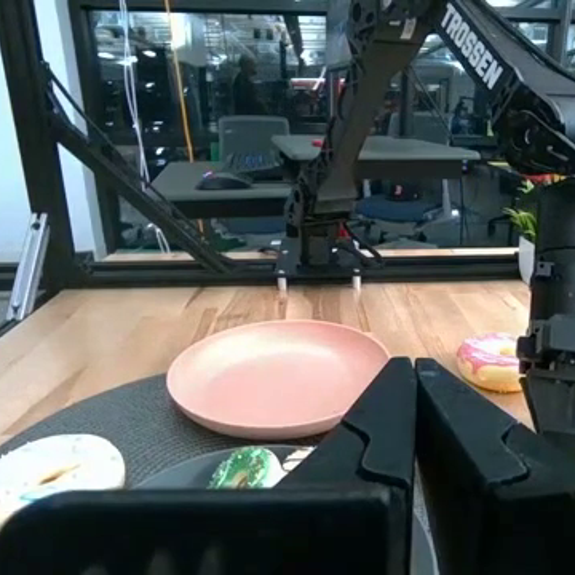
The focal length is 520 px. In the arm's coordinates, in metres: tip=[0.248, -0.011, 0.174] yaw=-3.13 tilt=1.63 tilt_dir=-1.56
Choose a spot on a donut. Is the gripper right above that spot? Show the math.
Donut: pixel (59, 463)
Spot straight below the gripper: below the image
Gap right in the image ≈ -0.209 m
Gap up in the image ≈ 0.184 m
Image right, in the arm's axes = (cos(yaw), sin(yaw)) = (cos(-3.13), sin(-3.13)) = (-1.000, -0.012)
Image up, in the arm's axes = (-sin(yaw), cos(yaw)) = (0.012, -1.000)
Move = gap right × image right + gap up × image up = -0.209 × (-1.000, -0.012) + 0.184 × (0.012, -1.000) = (0.211, -0.181) m
Goal = tip + move = (0.248, -0.011) + (0.211, -0.181) = (0.459, -0.192) m
Length of the move = √(0.211² + (-0.181)²) = 0.278 m
Lined up (within 0.02 m)? 0.278 ≥ 0.02, so no
